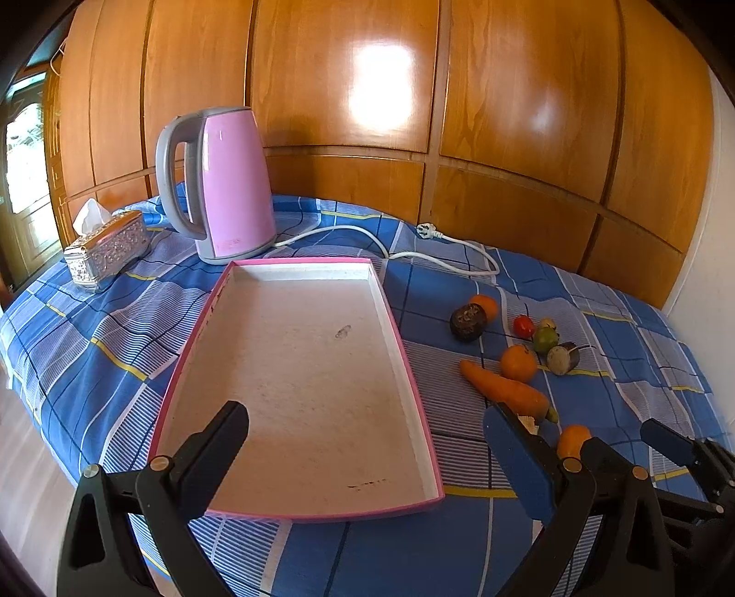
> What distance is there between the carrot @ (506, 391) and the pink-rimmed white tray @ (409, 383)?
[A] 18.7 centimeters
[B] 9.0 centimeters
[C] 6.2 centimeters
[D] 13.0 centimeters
[B]
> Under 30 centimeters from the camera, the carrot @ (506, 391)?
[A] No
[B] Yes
[B]
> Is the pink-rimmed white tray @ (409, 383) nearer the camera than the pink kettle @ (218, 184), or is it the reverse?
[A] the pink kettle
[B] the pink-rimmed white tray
[B]
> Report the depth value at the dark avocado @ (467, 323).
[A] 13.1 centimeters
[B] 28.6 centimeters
[B]
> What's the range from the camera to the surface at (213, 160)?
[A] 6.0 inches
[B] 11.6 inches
[B]
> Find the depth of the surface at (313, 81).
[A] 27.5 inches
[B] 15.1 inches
[B]
